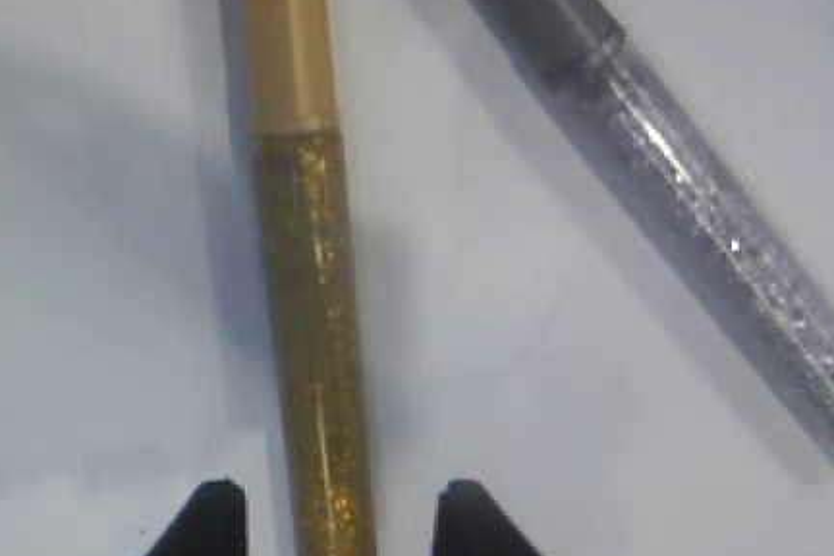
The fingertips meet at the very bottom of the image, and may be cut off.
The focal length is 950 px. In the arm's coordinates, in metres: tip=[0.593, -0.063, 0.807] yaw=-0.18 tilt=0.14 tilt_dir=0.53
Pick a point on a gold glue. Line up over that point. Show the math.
Gold glue: at (309, 294)
Where the gripper would land: (317, 435)
Error right in the image ≈ -0.001 m
Error up in the image ≈ 0.023 m
Image right, in the arm's axes = (cos(yaw), sin(yaw)) = (cos(-0.18), sin(-0.18)) = (0.984, -0.179)
Image up, in the arm's axes = (-sin(yaw), cos(yaw)) = (0.179, 0.984)
Move = error right × image right + error up × image up = -0.001 × (0.984, -0.179) + 0.023 × (0.179, 0.984) = (0.003, 0.023) m
Goal = tip + move = (0.593, -0.063) + (0.003, 0.023) = (0.596, -0.040) m
Length of the move = √(0.003² + 0.023²) = 0.023 m
Lined up before the move (within 0.02 m)? 0.023 ≥ 0.02, so no
